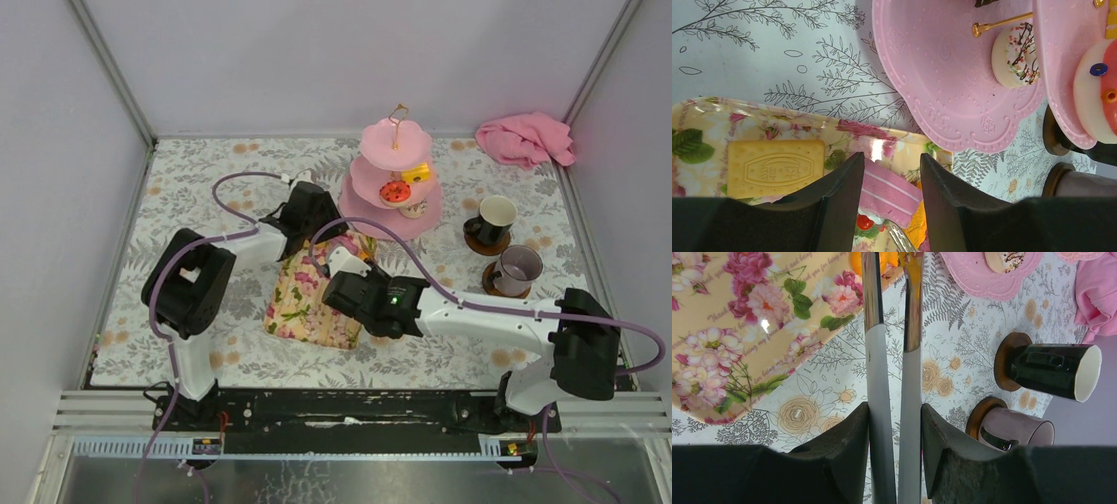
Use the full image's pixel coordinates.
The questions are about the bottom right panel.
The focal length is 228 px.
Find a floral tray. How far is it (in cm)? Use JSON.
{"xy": [735, 331], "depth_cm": 18.9}
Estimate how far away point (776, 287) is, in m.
0.20
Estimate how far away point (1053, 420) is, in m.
0.58
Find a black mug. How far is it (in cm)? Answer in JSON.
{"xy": [1050, 370], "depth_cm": 32.5}
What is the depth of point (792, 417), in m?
0.23
